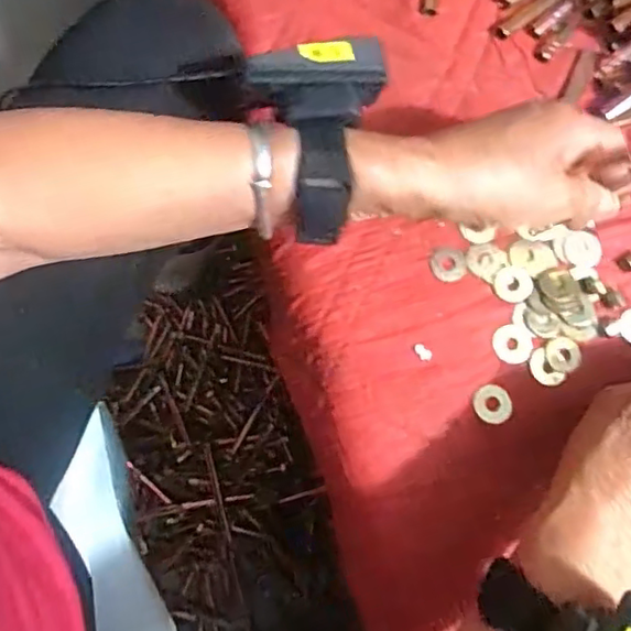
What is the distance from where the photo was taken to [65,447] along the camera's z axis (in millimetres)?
470

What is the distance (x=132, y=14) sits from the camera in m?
0.334

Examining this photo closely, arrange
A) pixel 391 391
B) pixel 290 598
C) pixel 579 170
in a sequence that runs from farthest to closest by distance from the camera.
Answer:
pixel 290 598 > pixel 391 391 > pixel 579 170

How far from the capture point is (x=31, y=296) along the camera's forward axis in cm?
41.9

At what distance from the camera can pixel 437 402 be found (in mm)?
395

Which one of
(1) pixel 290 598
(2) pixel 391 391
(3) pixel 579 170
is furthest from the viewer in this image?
(1) pixel 290 598

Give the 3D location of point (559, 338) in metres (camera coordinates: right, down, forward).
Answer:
(0.146, 0.011, 0.402)

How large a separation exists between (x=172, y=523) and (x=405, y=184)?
588 millimetres

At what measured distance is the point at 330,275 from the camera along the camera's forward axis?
40.1 cm

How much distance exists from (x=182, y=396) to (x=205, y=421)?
3.8 cm

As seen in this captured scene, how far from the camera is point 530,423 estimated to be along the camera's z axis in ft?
1.310

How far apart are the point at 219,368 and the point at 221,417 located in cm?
5.4

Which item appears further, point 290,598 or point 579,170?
point 290,598

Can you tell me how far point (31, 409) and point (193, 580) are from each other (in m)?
0.406

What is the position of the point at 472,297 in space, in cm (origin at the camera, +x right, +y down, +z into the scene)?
(9.5, -1.3, 40.3)

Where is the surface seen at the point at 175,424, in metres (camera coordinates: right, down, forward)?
(-0.156, 0.115, 0.748)

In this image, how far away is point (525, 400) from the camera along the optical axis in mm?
401

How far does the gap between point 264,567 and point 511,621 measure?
50.5cm

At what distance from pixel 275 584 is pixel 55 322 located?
0.462 meters

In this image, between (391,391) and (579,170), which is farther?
(391,391)

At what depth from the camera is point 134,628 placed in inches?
20.27

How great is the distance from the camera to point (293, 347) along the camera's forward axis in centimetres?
42.0
